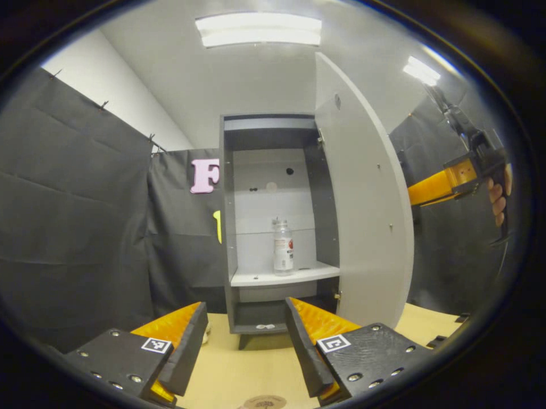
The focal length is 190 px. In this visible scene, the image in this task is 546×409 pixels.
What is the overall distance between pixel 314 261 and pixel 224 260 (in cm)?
46.7

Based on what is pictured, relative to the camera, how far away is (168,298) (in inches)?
36.68

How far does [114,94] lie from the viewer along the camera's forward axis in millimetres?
1062

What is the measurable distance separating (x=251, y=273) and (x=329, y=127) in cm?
65.6

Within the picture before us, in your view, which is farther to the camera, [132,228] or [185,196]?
[185,196]

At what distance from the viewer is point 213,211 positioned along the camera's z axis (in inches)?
49.87

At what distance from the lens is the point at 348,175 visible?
48.9 cm

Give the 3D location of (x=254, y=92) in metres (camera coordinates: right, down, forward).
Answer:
(-0.193, -2.006, 2.350)

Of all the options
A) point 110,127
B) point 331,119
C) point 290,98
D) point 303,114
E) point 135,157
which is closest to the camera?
point 331,119

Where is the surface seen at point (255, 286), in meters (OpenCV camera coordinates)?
(-0.064, 0.420, 0.741)

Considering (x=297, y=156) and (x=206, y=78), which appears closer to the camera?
(x=297, y=156)

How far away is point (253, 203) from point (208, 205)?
1.926 feet

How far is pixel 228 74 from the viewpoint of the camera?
1.897m

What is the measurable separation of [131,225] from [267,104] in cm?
286.7

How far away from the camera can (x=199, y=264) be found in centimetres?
104.2

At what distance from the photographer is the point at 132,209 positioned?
1.034 metres

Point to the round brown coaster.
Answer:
(265,401)

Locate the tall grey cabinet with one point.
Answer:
[274, 227]

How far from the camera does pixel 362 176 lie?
42.2 centimetres
